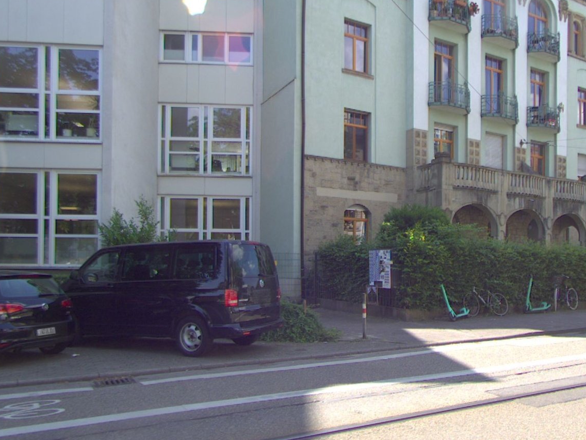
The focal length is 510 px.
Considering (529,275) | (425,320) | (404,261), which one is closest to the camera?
(425,320)

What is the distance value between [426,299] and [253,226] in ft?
31.6

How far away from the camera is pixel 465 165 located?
20165mm

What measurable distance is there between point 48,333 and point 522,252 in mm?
13413

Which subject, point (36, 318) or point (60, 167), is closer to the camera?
point (36, 318)

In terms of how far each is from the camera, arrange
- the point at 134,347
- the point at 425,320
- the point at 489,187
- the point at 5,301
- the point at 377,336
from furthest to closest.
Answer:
the point at 489,187 > the point at 425,320 > the point at 377,336 > the point at 134,347 > the point at 5,301

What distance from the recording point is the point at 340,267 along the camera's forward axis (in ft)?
53.8

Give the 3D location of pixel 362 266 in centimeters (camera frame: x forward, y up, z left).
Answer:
(1539, -136, -214)

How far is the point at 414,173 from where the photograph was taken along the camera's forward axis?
20762 mm

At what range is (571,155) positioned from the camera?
26697 millimetres

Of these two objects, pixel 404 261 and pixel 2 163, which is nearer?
pixel 404 261

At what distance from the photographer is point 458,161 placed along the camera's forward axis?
20.1 metres

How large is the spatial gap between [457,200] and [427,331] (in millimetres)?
10252

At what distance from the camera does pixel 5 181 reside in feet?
65.8

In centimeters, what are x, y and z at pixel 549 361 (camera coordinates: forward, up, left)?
(759, -211, -401)

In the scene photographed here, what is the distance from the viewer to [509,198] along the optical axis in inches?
840

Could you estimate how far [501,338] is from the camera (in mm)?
10315

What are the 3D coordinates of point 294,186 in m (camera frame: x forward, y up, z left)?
(18.86, 1.17, -0.10)

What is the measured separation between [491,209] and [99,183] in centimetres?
1498

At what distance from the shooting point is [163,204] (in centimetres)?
2160

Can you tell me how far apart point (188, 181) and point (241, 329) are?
13.9m

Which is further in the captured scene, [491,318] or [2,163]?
[2,163]

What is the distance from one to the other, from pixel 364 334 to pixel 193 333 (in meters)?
3.77
